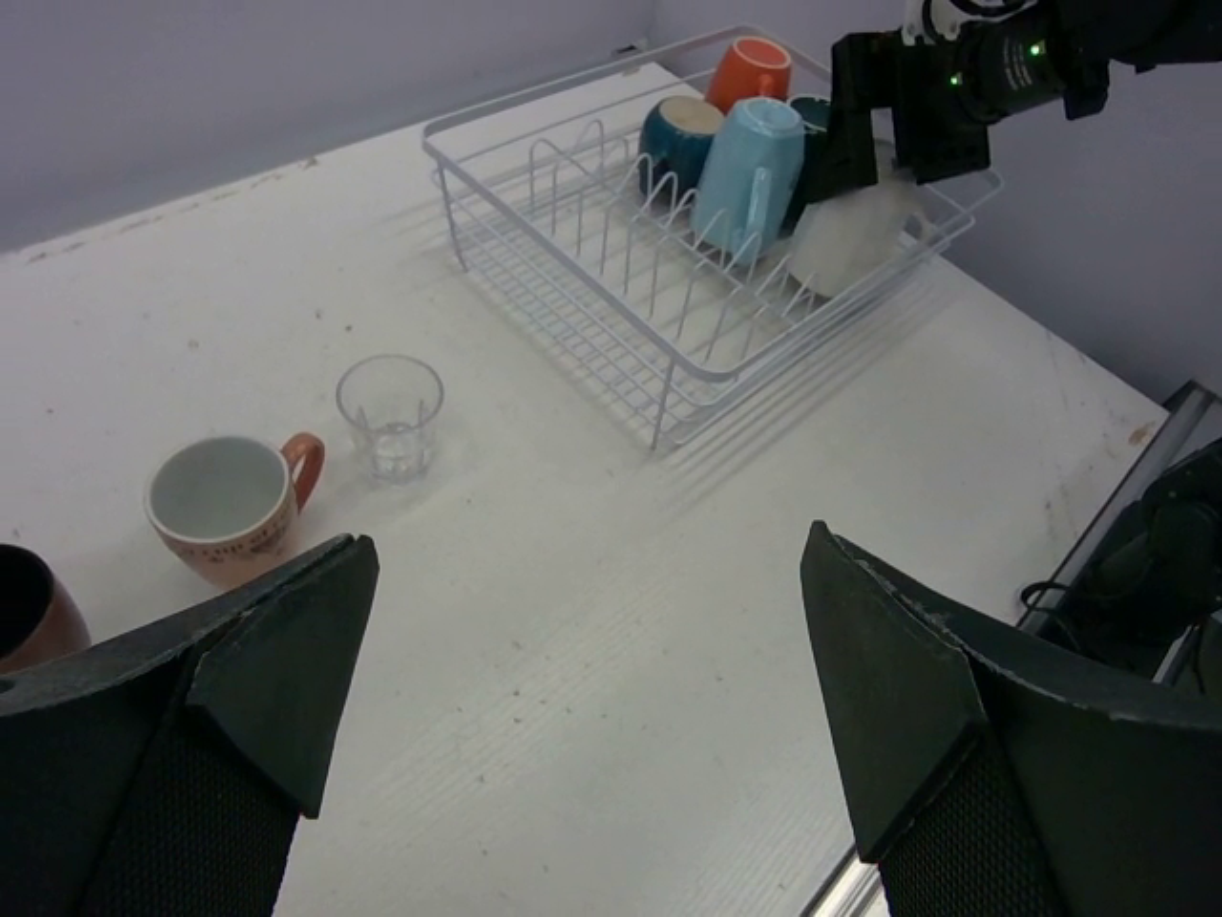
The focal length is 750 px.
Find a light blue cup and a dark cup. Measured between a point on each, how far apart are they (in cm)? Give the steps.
Light blue cup: at (753, 167), depth ≈ 59.6 cm
Dark cup: at (680, 125), depth ≈ 65.8 cm
Offset in the image plane ≈ 8.2 cm
Depth offset = 65.8 - 59.6 = 6.2 cm
Straight-line distance = √(offset in the image plane² + depth offset²) = √(8.2² + 6.2²) = 10.3 cm
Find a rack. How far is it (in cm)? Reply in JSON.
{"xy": [548, 209], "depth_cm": 69.1}
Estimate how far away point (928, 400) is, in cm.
63.3
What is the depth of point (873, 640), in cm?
11.2
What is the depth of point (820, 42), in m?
0.806
